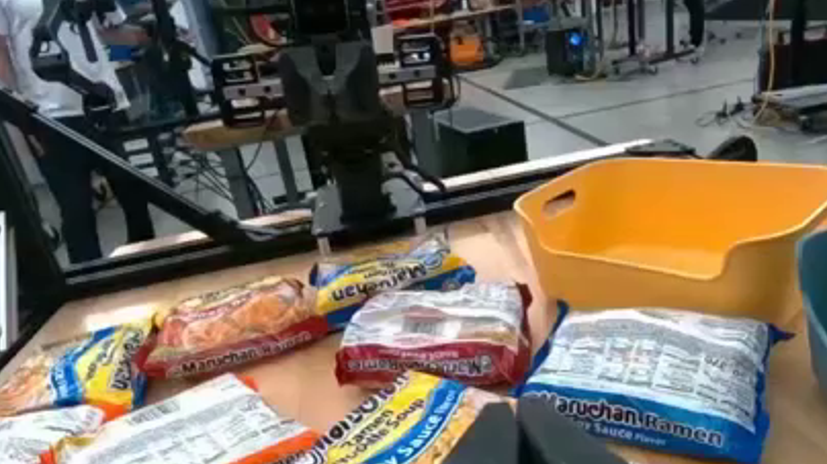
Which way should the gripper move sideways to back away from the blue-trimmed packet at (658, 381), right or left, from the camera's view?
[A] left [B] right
[A]
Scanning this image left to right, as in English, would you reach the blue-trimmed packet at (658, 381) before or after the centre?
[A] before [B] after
[B]
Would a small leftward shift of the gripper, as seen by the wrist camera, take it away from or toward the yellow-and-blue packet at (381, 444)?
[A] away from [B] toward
[B]
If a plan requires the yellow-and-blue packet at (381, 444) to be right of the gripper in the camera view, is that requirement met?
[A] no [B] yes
[A]
